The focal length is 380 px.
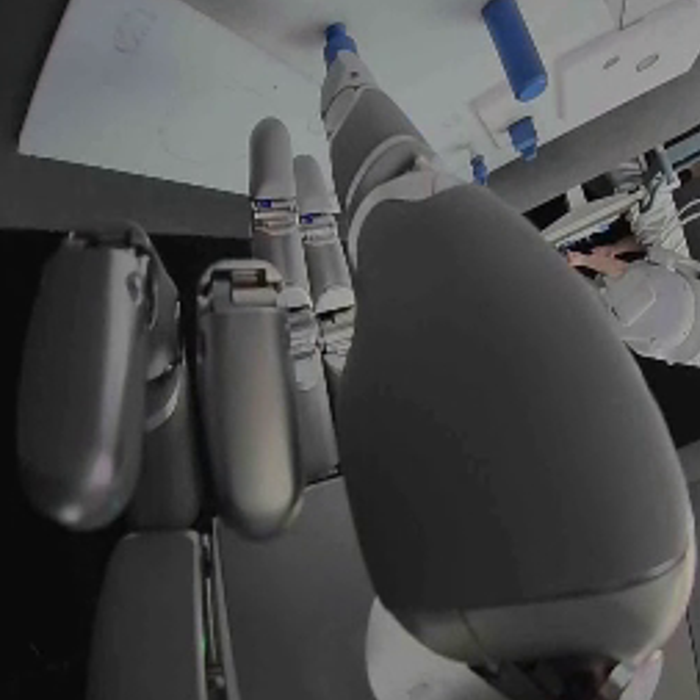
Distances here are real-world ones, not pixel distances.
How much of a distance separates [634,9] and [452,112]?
13.4 cm

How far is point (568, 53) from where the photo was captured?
0.18 m

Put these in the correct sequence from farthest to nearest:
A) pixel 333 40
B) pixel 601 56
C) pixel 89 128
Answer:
pixel 601 56
pixel 89 128
pixel 333 40

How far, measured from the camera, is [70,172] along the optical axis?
172mm

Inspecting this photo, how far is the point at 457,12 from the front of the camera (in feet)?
0.43

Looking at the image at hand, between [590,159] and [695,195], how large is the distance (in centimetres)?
111.8

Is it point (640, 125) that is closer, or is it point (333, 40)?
point (333, 40)

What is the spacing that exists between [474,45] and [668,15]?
0.16 m

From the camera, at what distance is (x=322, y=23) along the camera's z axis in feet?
0.39

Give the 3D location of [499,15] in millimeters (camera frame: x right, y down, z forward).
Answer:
(62, -113, 121)

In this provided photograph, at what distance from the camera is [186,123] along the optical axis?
173mm

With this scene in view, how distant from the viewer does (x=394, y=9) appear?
0.401 ft

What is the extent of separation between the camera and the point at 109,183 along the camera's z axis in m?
0.20

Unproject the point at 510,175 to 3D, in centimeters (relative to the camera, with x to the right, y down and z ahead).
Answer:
(20.7, -17.6, 42.5)

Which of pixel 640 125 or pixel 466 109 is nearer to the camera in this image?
pixel 466 109

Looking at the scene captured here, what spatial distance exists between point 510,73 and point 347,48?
0.07 m

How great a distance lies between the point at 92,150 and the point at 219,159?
7.8 centimetres

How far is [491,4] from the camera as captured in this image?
123 mm

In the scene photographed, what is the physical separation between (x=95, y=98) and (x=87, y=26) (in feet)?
0.12

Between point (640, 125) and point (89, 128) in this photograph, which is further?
point (640, 125)

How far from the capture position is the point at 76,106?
0.438ft

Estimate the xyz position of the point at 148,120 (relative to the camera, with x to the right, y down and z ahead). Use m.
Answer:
(-0.107, -0.088, 0.161)

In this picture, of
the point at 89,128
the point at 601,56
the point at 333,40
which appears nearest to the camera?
the point at 333,40
